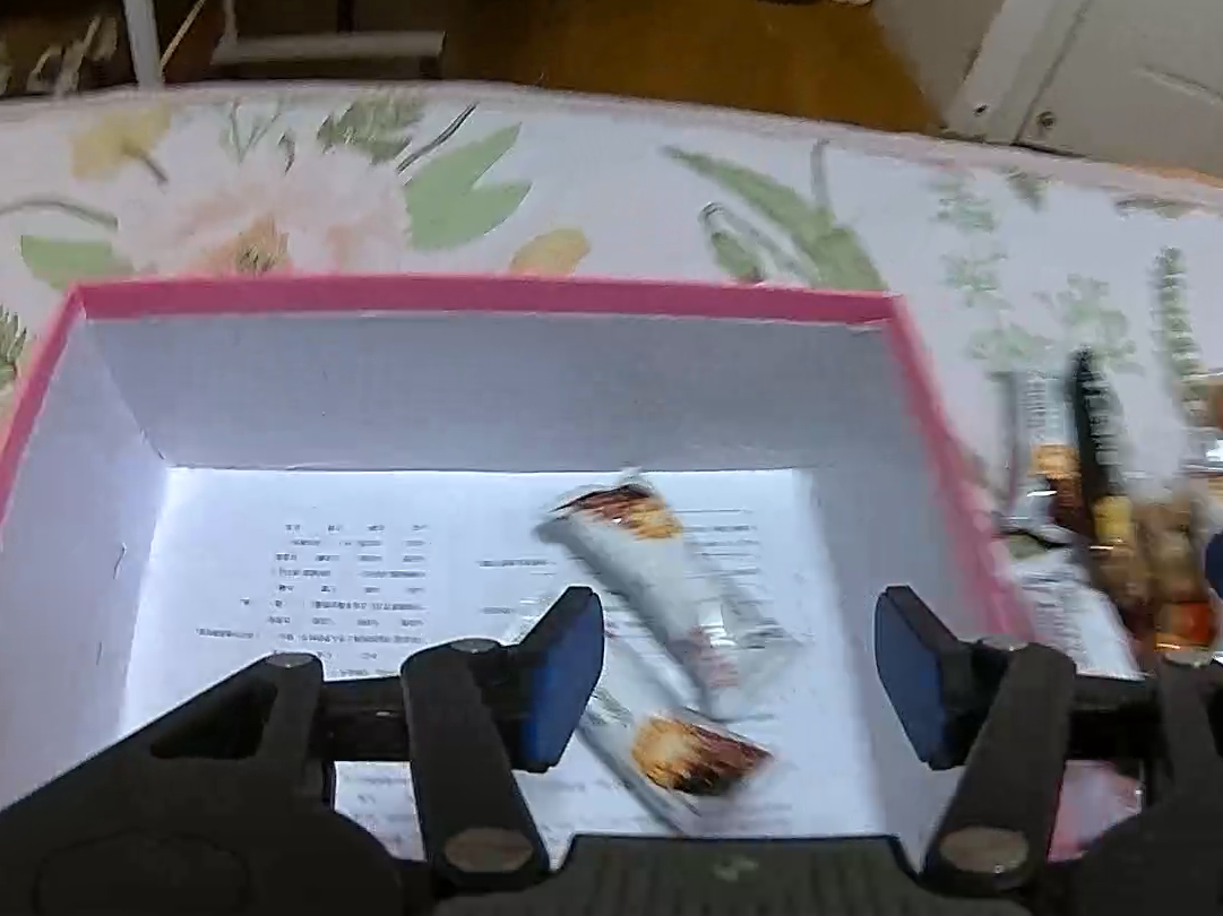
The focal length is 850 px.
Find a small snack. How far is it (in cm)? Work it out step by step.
Pixel: (621, 529)
Endpoints: (579, 495), (761, 688)
Apparent size = √((761 − 579)² + (688 − 495)²) = 265 px
True size ≈ 9.4 cm
Depth = focal length × true size ÷ apparent size = 850 × 9.4 ÷ 265 = 30.2 cm
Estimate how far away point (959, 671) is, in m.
0.105
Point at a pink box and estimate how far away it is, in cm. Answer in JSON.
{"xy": [188, 428], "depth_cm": 27.2}
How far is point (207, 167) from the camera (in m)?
0.397
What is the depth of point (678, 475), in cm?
34.1
